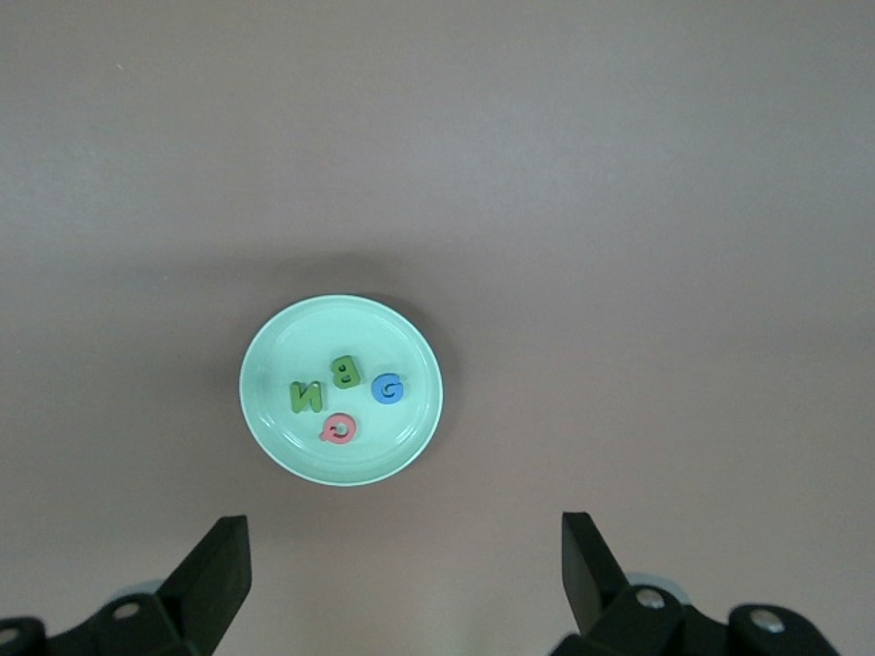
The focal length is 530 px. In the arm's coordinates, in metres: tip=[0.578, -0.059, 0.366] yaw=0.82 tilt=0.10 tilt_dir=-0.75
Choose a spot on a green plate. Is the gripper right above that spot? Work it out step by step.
Green plate: at (274, 417)
Where the gripper would land: (425, 309)
Offset right in the image ≈ -0.156 m
Offset up in the image ≈ -0.107 m
Image right, in the arm's axes = (cos(yaw), sin(yaw)) = (cos(0.82), sin(0.82)) = (0.682, 0.731)
Image up, in the arm's axes = (-sin(yaw), cos(yaw)) = (-0.731, 0.682)
Move = offset right * image right + offset up * image up = -0.156 * (0.682, 0.731) + (-0.107) * (-0.731, 0.682) = (-0.028, -0.187) m
Target = tip + move = (0.578, -0.059) + (-0.028, -0.187) = (0.550, -0.246) m
Length of the move = sqrt((-0.028)^2 + (-0.187)^2) = 0.189 m
Lined up (within 0.02 m)? 0.189 >= 0.02, so no
